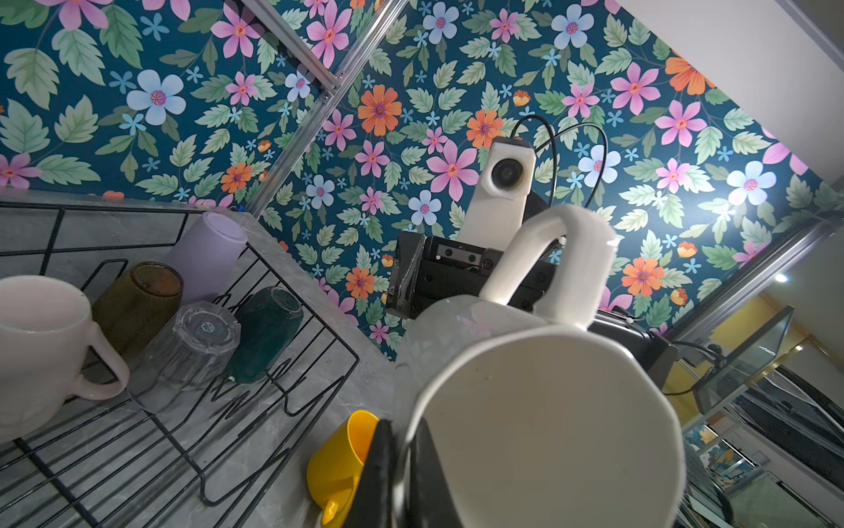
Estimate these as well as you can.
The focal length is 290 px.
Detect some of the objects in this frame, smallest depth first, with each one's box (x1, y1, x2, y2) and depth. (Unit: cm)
1. clear glass cup: [127, 301, 241, 414]; 29.8 cm
2. brown glass cup: [92, 261, 183, 367]; 30.7 cm
3. black wire dish rack: [0, 201, 360, 528]; 33.0 cm
4. yellow mug: [306, 410, 379, 528]; 36.9 cm
5. lavender cup: [162, 211, 247, 305]; 37.9 cm
6. teal cup: [227, 286, 303, 384]; 38.1 cm

